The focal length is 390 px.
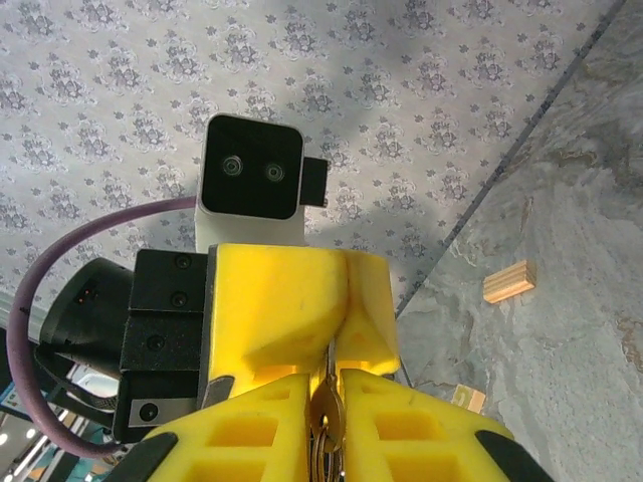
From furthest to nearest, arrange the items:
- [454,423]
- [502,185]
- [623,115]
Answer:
[502,185] > [623,115] > [454,423]

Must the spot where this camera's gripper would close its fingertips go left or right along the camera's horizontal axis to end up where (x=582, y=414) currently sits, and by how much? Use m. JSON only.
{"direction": "right", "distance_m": 0.196}

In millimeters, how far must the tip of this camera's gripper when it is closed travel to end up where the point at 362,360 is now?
11

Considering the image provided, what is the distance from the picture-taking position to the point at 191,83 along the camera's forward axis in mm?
575

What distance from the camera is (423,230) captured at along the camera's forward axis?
0.655 metres

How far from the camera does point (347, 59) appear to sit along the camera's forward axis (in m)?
0.573

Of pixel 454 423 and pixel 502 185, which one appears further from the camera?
pixel 502 185

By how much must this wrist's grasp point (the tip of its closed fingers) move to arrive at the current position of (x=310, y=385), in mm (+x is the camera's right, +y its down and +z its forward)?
(-4, -2, -2)

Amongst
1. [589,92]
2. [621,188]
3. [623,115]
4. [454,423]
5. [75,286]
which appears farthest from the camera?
[589,92]

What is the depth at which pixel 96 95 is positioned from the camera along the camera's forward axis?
0.574 m

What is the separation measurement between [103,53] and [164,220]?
0.253 meters

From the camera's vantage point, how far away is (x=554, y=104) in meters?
0.548

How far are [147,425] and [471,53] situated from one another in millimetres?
628

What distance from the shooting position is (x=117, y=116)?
58.4cm

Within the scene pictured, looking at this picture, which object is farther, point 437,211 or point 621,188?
point 437,211

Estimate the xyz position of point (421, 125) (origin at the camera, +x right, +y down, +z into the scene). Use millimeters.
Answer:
(152, -180, 605)

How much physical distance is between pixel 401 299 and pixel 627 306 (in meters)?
0.401

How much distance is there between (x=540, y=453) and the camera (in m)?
0.309

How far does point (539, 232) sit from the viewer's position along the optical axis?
44.3 cm

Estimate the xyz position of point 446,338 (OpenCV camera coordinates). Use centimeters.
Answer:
(15.8, 12.4, 49.9)

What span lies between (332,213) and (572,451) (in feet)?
1.443

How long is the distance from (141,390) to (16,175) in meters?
0.638

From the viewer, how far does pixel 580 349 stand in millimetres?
323

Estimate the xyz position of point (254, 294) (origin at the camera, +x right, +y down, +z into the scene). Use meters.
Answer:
(-0.016, 0.012, 0.089)

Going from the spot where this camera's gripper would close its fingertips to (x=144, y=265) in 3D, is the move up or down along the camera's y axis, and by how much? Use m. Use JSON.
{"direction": "up", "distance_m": 0.027}

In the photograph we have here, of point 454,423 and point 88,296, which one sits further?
point 88,296

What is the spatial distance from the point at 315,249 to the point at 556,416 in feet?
1.069
